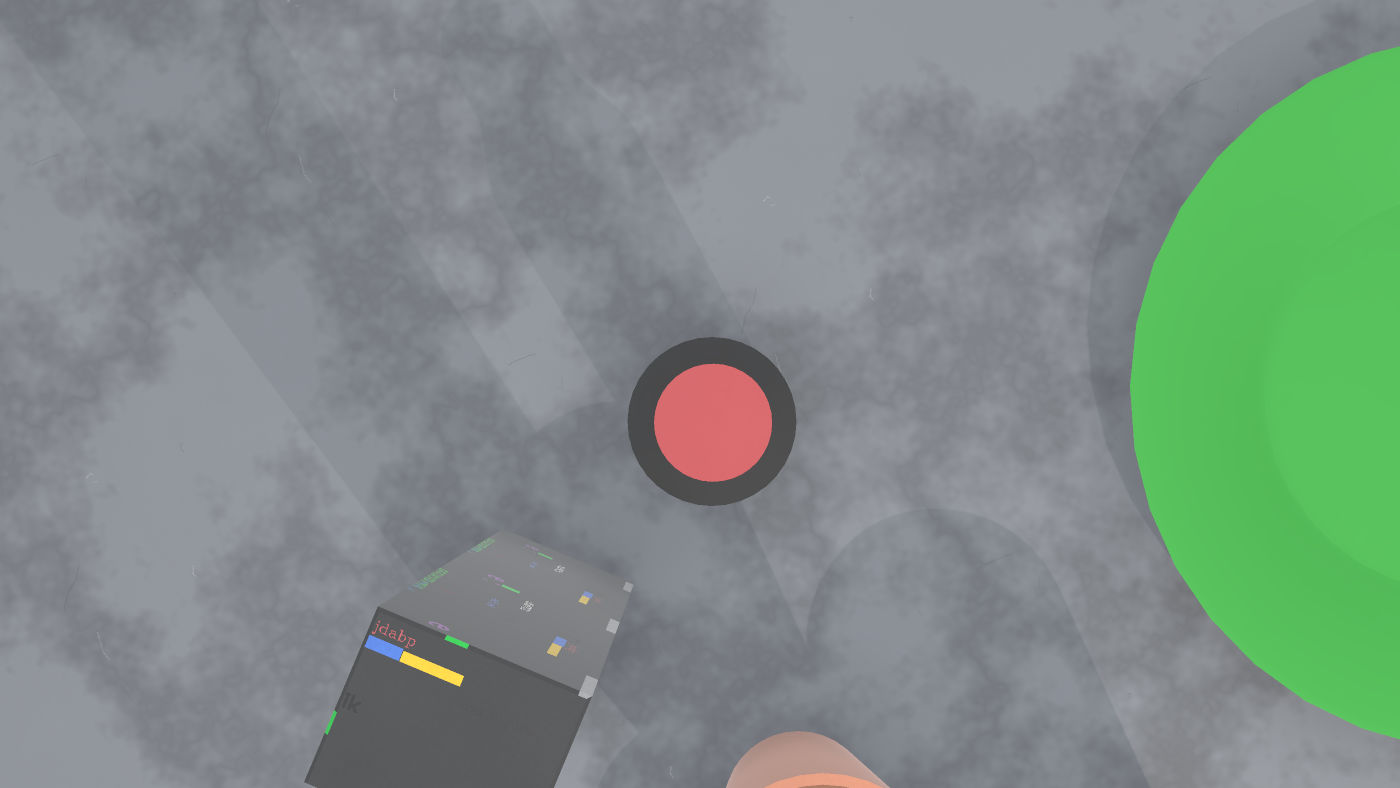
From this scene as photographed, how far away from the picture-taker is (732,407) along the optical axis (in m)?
0.368

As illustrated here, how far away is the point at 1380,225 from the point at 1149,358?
9.2 centimetres

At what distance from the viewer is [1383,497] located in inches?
18.49

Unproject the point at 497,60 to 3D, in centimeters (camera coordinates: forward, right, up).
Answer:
(47.5, -6.6, 10.9)

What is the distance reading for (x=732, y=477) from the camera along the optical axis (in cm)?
36.8

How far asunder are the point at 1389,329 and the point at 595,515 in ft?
0.869

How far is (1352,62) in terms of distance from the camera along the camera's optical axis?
0.455 metres

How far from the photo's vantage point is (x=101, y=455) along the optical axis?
474 millimetres

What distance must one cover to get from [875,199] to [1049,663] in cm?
16.2

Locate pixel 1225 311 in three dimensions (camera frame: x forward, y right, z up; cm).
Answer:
(46.3, 16.8, 2.6)

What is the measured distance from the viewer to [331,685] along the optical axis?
47.3 centimetres

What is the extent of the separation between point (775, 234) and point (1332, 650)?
0.725ft

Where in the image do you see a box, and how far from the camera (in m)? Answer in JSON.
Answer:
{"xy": [475, 673], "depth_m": 0.287}

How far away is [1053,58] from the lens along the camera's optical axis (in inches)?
18.70

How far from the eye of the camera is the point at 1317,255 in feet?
1.543
